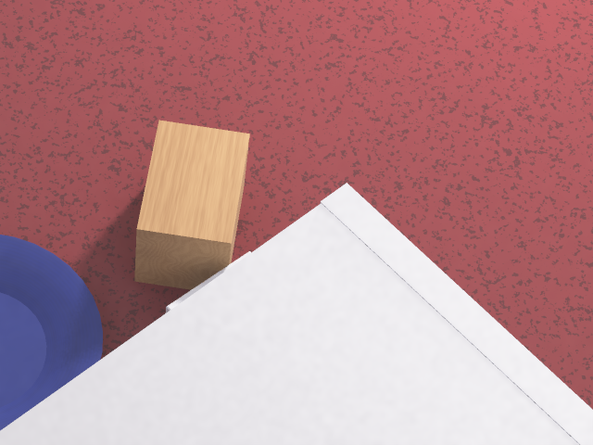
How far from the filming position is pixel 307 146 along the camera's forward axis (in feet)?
4.247

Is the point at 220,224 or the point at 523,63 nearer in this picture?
the point at 220,224

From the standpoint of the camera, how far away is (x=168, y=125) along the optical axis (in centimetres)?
122.2

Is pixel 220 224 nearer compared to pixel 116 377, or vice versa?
pixel 116 377

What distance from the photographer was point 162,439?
0.644 metres

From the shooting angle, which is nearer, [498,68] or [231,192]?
[231,192]

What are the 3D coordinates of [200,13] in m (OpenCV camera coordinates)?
(-0.065, -0.142, 1.351)

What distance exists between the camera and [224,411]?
652 millimetres

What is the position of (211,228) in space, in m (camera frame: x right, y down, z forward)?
(-0.051, 0.004, 1.181)

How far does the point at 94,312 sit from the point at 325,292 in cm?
52.4

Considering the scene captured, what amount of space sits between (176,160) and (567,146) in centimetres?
27.4

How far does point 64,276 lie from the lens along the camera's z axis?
47.36 inches

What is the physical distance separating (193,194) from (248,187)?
0.273 ft

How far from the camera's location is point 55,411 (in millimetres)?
647

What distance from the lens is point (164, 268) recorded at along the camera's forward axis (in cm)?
120.7

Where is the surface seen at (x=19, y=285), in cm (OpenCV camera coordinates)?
(-16.8, 3.8, 120.4)

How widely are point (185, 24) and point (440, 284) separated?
2.249 feet

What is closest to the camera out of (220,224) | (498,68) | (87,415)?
(87,415)

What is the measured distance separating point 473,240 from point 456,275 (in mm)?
30

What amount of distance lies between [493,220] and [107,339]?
0.263m

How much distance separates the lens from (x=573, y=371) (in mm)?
1214

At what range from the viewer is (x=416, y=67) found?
134.1cm

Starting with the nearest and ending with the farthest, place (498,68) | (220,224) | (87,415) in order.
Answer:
1. (87,415)
2. (220,224)
3. (498,68)
